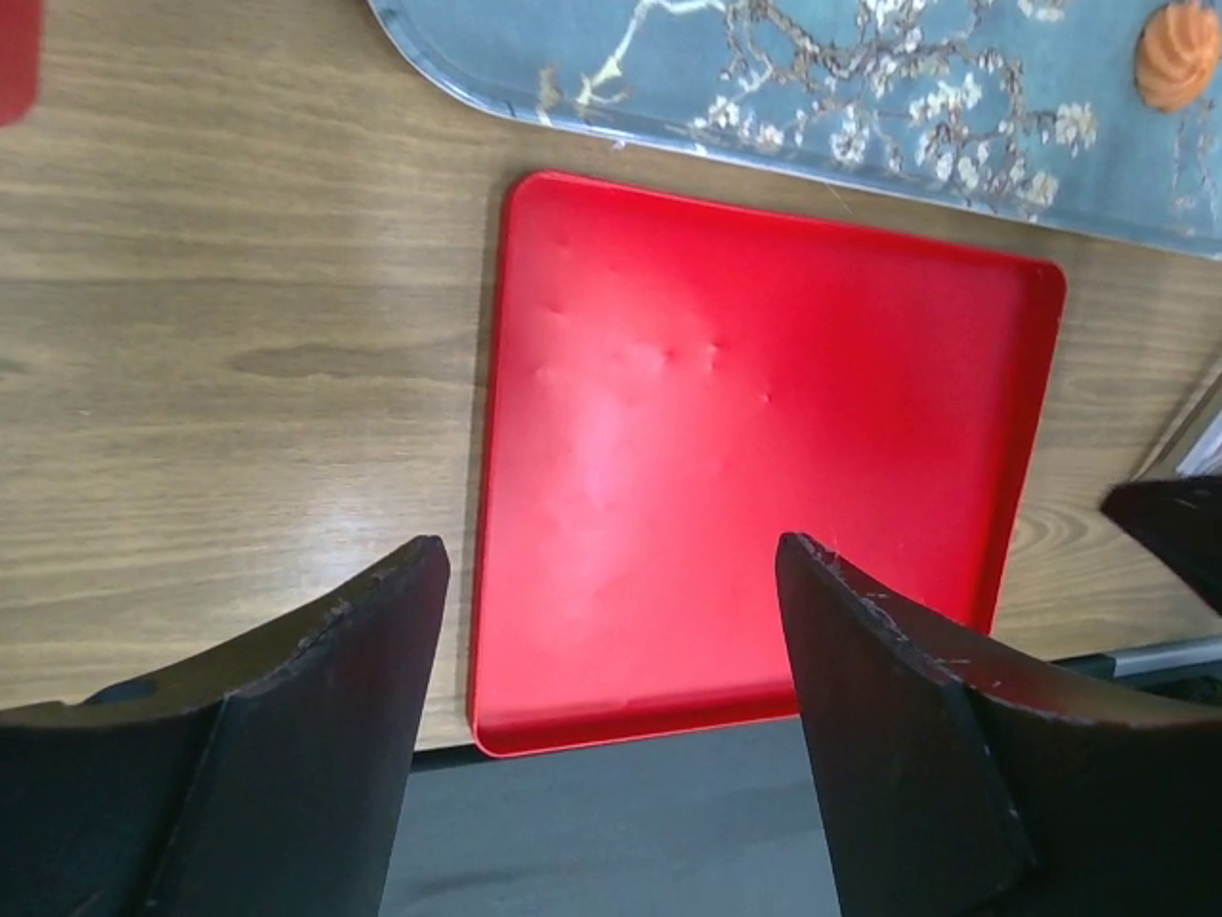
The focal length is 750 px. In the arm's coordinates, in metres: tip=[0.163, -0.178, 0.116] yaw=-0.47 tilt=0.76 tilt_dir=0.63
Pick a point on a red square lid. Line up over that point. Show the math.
Red square lid: pixel (722, 381)
Where the gripper would land: (483, 452)
Gap right in the image ~ 0.091 m
Gap up in the image ~ 0.019 m
Image right, in the arm's axes = (cos(yaw), sin(yaw)) = (cos(-0.47), sin(-0.47)) = (0.892, -0.453)
Image up, in the arm's axes = (-sin(yaw), cos(yaw)) = (0.453, 0.892)
Move = gap right * image right + gap up * image up = 0.091 * (0.892, -0.453) + 0.019 * (0.453, 0.892) = (0.090, -0.024) m
Goal = tip + move = (0.163, -0.178) + (0.090, -0.024) = (0.253, -0.202) m
Distance to move = sqrt(0.090**2 + (-0.024)**2) = 0.093 m
Lined up before the move (within 0.02 m)? 0.093 >= 0.02, so no
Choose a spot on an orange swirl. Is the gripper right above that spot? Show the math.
Orange swirl: pixel (1180, 39)
Where the gripper would land: (483, 452)
Gap right in the image ~ 0.295 m
Gap up in the image ~ 0.153 m
Image right, in the arm's axes = (cos(yaw), sin(yaw)) = (cos(-0.47), sin(-0.47)) = (0.892, -0.453)
Image up, in the arm's axes = (-sin(yaw), cos(yaw)) = (0.453, 0.892)
Move = gap right * image right + gap up * image up = 0.295 * (0.892, -0.453) + 0.153 * (0.453, 0.892) = (0.332, 0.003) m
Goal = tip + move = (0.163, -0.178) + (0.332, 0.003) = (0.495, -0.175) m
Distance to move = sqrt(0.332**2 + 0.003**2) = 0.332 m
Lined up (within 0.02 m)? 0.332 >= 0.02, so no
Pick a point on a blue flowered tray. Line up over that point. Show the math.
Blue flowered tray: pixel (995, 106)
Where the gripper would land: (483, 452)
Gap right in the image ~ 0.208 m
Gap up in the image ~ 0.123 m
Image right, in the arm's axes = (cos(yaw), sin(yaw)) = (cos(-0.47), sin(-0.47)) = (0.892, -0.453)
Image up, in the arm's axes = (-sin(yaw), cos(yaw)) = (0.453, 0.892)
Move = gap right * image right + gap up * image up = 0.208 * (0.892, -0.453) + 0.123 * (0.453, 0.892) = (0.241, 0.015) m
Goal = tip + move = (0.163, -0.178) + (0.241, 0.015) = (0.404, -0.163) m
Distance to move = sqrt(0.241**2 + 0.015**2) = 0.241 m
Lined up before the move (within 0.02 m)? 0.241 >= 0.02, so no
